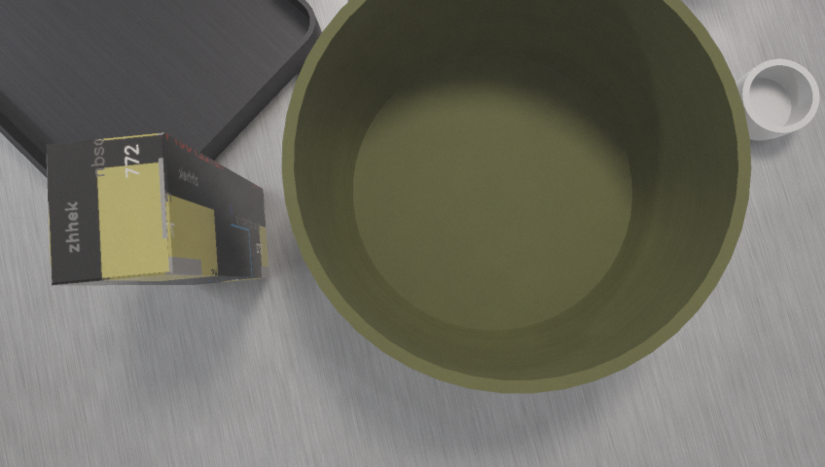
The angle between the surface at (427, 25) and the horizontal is 80 deg.
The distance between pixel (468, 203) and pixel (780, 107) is 16.7 centimeters.
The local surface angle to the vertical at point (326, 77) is 2 deg.
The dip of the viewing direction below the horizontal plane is 85 deg.
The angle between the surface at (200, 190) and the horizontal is 90 deg.
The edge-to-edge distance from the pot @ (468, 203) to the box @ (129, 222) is 3.0 centimeters.
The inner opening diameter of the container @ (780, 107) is 3.0 centimeters.
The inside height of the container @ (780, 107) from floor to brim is 1.6 centimeters.
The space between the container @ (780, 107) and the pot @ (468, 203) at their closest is 4.5 centimeters.
